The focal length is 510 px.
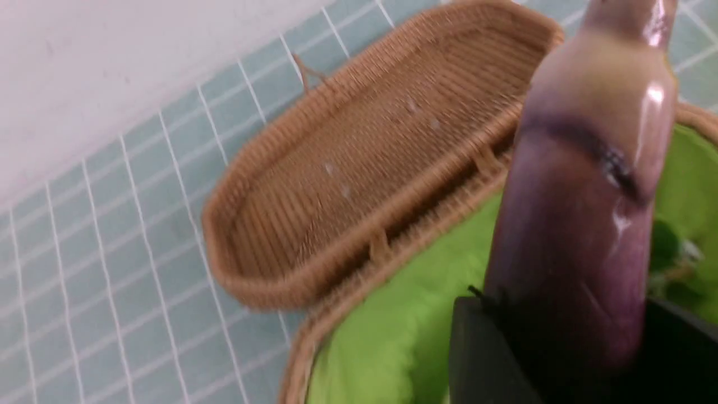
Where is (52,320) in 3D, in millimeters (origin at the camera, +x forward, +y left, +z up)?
(472, 287, -104)

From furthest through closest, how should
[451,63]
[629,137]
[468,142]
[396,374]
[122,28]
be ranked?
[122,28], [451,63], [468,142], [396,374], [629,137]

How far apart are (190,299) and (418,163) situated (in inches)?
8.96

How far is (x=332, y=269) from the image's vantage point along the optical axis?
286 millimetres

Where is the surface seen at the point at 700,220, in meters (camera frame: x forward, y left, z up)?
(0.252, -0.167, -0.006)

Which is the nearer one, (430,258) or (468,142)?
(430,258)

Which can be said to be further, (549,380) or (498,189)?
(498,189)

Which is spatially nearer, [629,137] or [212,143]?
[629,137]

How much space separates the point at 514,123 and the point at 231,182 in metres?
0.227

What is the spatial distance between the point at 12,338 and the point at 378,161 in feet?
1.291

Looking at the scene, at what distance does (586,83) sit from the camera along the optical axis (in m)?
0.083

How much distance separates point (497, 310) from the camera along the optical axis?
0.318 ft

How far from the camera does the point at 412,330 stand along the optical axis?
0.246 meters

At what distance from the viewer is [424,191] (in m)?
0.282

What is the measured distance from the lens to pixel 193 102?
1.660ft

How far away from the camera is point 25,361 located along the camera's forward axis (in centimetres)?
46.7

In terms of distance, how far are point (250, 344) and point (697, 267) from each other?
30.5 cm

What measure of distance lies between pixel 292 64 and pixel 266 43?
0.043 metres

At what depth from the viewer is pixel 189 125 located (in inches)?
19.56

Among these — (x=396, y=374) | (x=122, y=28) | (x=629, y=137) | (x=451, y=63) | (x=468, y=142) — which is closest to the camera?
(x=629, y=137)

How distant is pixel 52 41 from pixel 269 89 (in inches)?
7.14

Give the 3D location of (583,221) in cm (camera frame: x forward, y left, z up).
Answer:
(8.3, -3.6, -0.2)

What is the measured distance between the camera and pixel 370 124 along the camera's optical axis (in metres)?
0.400
